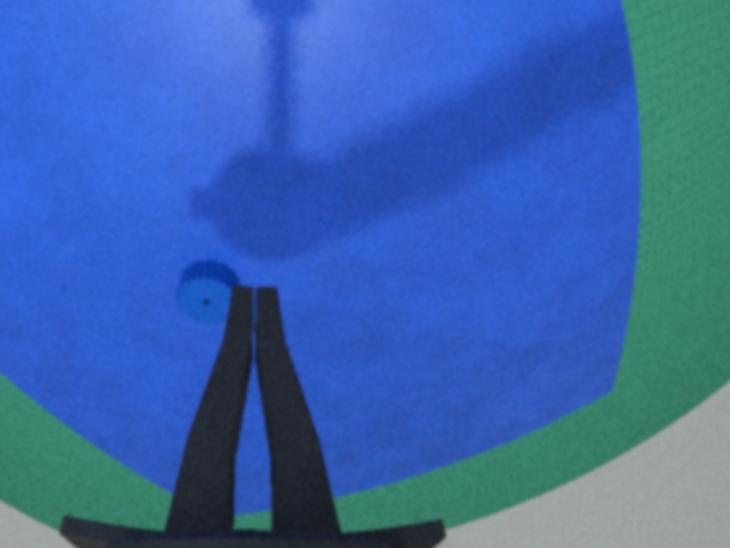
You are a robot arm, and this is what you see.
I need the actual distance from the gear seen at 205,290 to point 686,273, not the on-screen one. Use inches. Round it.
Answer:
Just about 101 inches.
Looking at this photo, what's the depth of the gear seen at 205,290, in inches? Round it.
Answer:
It's about 11 inches away.
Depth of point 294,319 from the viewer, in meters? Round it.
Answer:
Roughly 0.34 meters.
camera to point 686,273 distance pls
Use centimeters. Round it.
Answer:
Estimated at 191 centimeters.
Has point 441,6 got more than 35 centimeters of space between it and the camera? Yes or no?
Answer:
No
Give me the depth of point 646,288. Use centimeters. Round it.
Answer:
Approximately 188 centimeters.
